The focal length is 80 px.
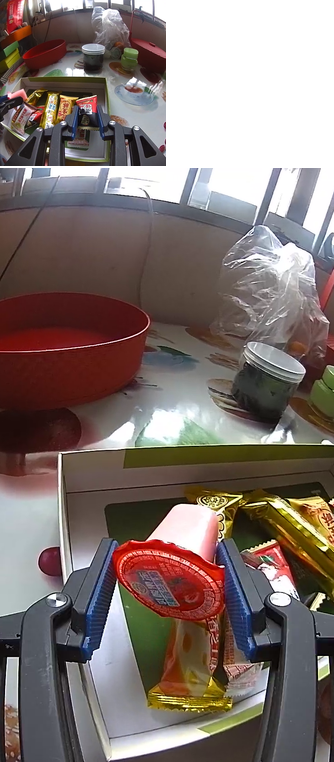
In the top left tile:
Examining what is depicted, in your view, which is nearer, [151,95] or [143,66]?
[151,95]

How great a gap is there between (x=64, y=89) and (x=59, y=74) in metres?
0.07

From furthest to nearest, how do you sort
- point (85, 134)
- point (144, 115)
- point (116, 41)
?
point (116, 41) → point (144, 115) → point (85, 134)

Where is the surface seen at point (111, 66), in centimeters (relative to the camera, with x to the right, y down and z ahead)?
(9.3, -5.5, 24.8)

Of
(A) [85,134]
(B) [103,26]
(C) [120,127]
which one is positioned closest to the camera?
(C) [120,127]

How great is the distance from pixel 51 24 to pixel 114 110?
1.900ft

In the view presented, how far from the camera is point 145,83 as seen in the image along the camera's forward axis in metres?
0.18

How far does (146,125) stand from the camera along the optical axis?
0.10 metres

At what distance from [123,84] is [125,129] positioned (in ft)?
0.47

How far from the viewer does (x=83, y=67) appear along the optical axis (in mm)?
251

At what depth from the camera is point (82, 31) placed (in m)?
0.40

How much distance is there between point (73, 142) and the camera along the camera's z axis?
0.313 feet

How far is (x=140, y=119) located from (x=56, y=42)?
0.47m

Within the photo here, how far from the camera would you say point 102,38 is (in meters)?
0.26

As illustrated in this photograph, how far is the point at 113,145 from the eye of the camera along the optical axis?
0.04m

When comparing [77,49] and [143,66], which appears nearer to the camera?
[143,66]

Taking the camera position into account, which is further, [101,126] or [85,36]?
[85,36]

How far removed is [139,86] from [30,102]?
0.899 feet

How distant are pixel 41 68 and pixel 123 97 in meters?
0.29

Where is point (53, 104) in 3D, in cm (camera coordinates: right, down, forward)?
(-5.4, 3.8, 13.6)

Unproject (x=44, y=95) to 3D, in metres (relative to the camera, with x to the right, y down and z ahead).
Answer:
(-0.095, 0.029, 0.181)

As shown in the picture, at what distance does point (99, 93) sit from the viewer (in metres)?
0.17

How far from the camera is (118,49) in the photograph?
0.26 metres
